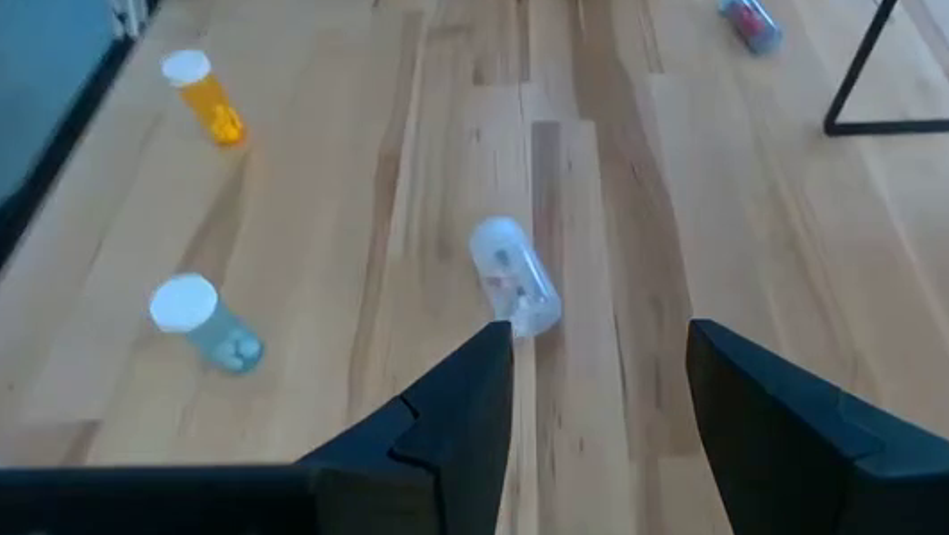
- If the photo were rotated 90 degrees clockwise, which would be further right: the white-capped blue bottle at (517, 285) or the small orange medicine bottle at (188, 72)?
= the small orange medicine bottle
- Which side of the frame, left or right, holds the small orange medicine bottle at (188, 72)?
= left
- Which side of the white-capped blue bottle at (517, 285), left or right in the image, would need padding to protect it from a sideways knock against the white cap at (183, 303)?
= left
